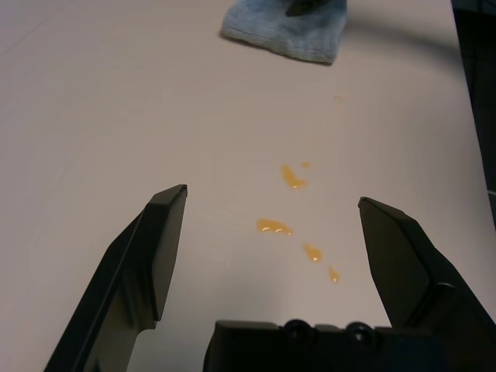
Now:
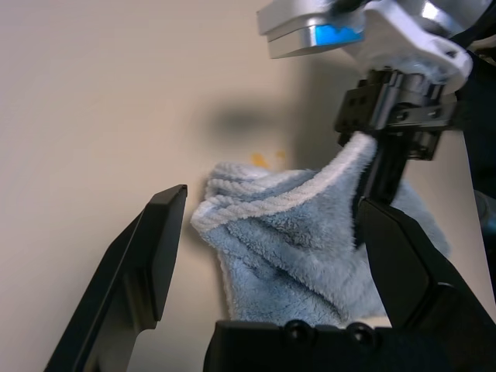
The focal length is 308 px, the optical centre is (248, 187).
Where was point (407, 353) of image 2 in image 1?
on the gripper
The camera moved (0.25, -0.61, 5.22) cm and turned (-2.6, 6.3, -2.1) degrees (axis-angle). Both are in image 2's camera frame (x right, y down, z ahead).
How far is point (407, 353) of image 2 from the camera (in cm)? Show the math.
Match in image 1: it moves with the camera, so can't triangulate
Estimated depth ≈ 5.6 cm
